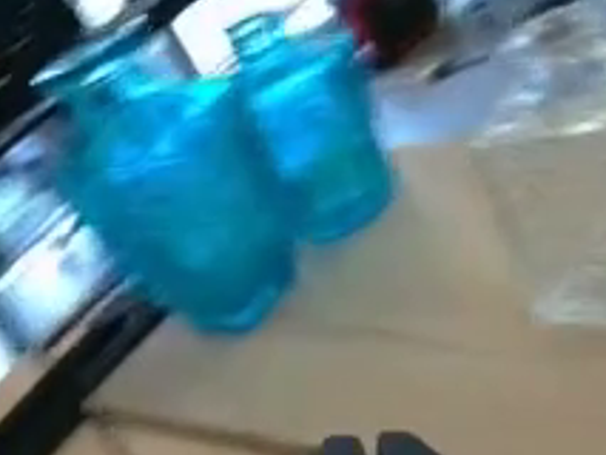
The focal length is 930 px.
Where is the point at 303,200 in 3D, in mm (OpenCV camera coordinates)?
(0, -11, 409)

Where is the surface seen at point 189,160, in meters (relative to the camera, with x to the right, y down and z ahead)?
(-0.044, -0.025, 0.358)

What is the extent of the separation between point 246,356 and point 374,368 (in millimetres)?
69

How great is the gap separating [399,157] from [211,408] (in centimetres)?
17.2

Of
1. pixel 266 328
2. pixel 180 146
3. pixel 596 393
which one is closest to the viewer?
pixel 596 393

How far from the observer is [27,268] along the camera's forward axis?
3717mm

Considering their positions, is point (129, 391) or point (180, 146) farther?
point (129, 391)

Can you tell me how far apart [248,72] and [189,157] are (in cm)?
5.5

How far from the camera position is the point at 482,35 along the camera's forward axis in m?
3.56

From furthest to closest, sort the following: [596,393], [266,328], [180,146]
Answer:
[266,328], [180,146], [596,393]

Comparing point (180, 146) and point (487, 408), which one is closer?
point (487, 408)

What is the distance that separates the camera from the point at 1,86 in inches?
90.87

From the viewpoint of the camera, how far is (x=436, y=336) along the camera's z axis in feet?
1.05

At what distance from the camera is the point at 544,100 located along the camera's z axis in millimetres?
260

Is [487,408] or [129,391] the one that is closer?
[487,408]

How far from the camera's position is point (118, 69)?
1.184 ft

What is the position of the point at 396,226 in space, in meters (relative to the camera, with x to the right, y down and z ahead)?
(0.041, 0.000, 0.405)

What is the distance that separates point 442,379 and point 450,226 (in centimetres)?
9.9

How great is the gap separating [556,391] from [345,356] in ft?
0.30

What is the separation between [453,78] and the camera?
10.972 ft

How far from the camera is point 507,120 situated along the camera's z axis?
0.27 meters

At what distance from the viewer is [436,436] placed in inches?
10.91

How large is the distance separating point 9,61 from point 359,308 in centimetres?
215.8
